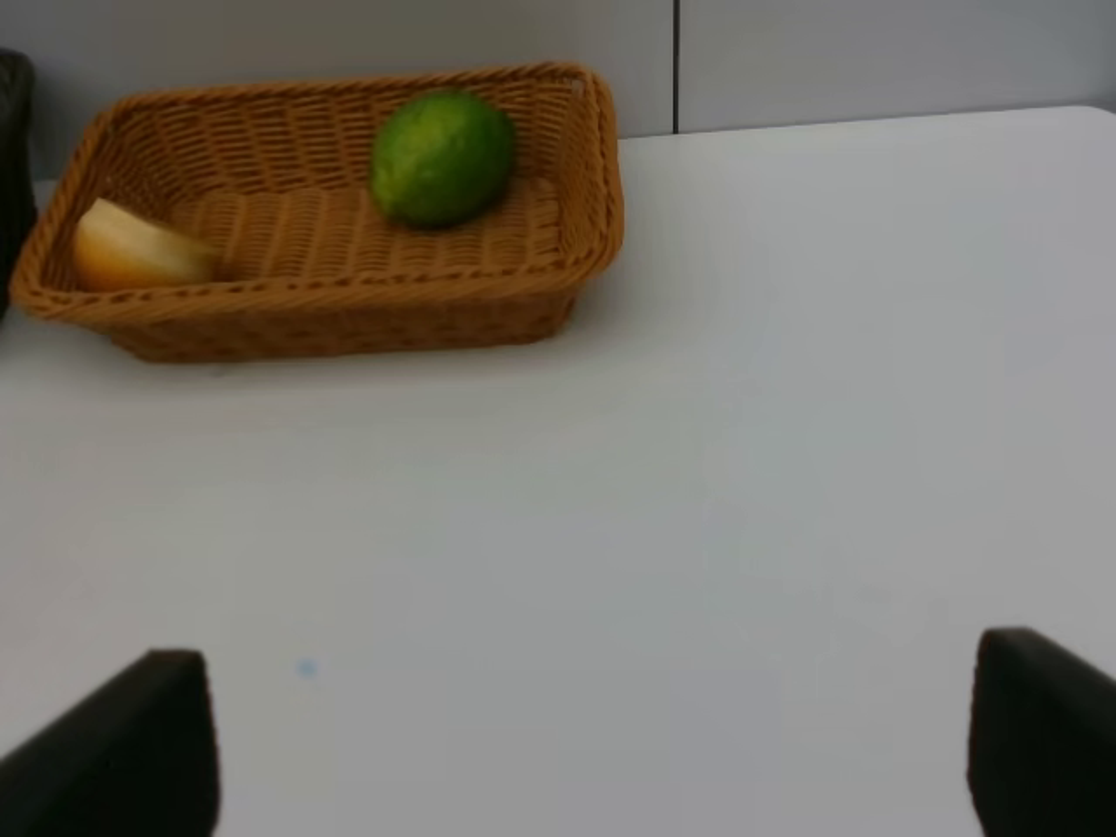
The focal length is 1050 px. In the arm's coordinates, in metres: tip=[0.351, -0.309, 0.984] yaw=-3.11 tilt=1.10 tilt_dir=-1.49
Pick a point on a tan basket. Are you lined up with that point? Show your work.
Tan basket: pixel (330, 316)
Where the gripper would land if it went straight down: below the image
Gap right in the image ≈ -0.134 m
Gap up in the image ≈ 0.318 m
Image right, in the arm's axes = (cos(yaw), sin(yaw)) = (cos(-3.11), sin(-3.11)) = (-1.000, -0.032)
Image up, in the arm's axes = (-sin(yaw), cos(yaw)) = (0.032, -1.000)
Move = gap right × image right + gap up × image up = -0.134 × (-1.000, -0.032) + 0.318 × (0.032, -1.000) = (0.144, -0.314) m
Target = tip + move = (0.351, -0.309) + (0.144, -0.314) = (0.495, -0.623) m
Distance to move = √(0.144² + (-0.314)²) = 0.345 m
Lined up (within 0.02 m)? 0.345 ≥ 0.02, so no
